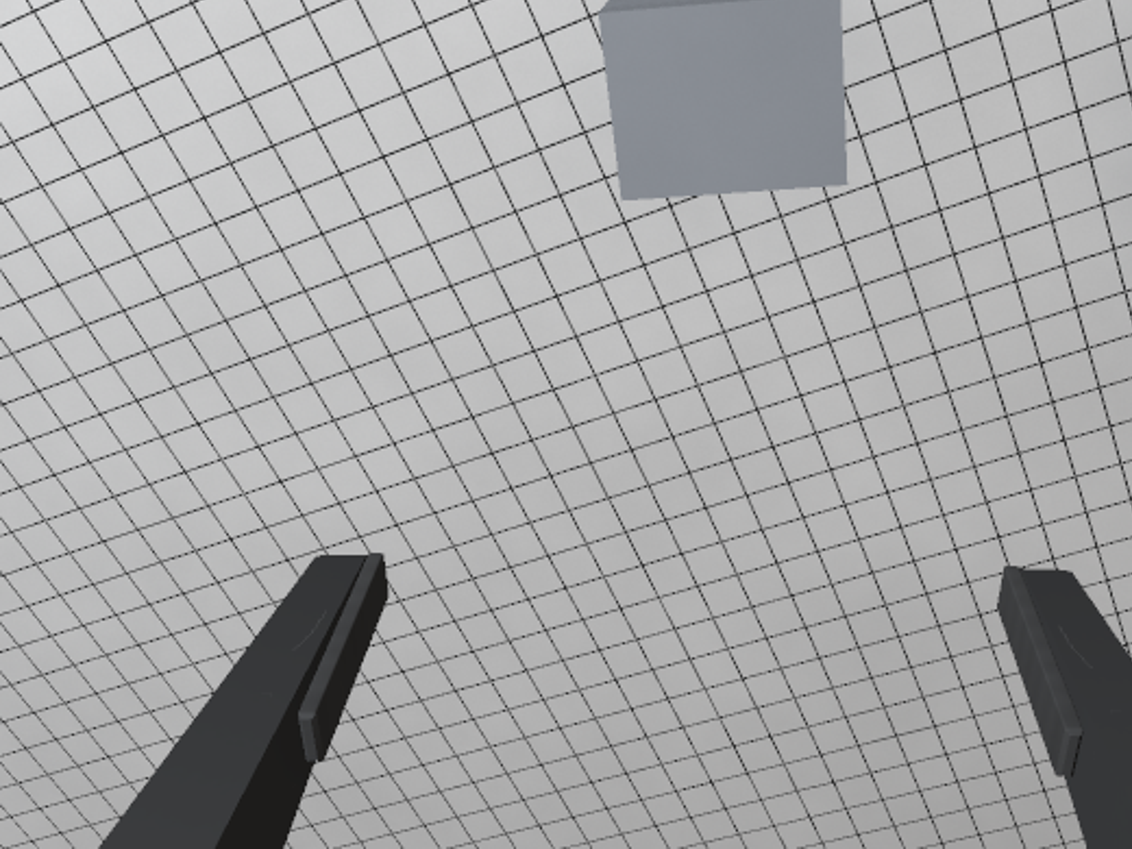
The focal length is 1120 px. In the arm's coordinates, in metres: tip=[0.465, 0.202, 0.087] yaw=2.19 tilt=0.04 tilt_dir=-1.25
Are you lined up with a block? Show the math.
Block: at (726, 85)
Spot straight below the gripper: (731, 141)
Gap right in the picture ≈ -0.002 m
Gap up in the picture ≈ 0.014 m
Picture right, in the arm's axes = (cos(yaw), sin(yaw)) = (cos(2.19), sin(2.19)) = (-0.580, 0.814)
Picture up, in the arm's axes = (-sin(yaw), cos(yaw)) = (-0.814, -0.580)
Move = gap right · picture right + gap up · picture up = -0.002 · (-0.580, 0.814) + 0.014 · (-0.814, -0.580) = (-0.010, -0.010) m
New position = tip + move = (0.465, 0.202) + (-0.010, -0.010) = (0.455, 0.192) m
Distance to move = √((-0.010)² + (-0.010)²) = 0.014 m
Lined up (within 0.02 m)? 0.014 < 0.02, so yes
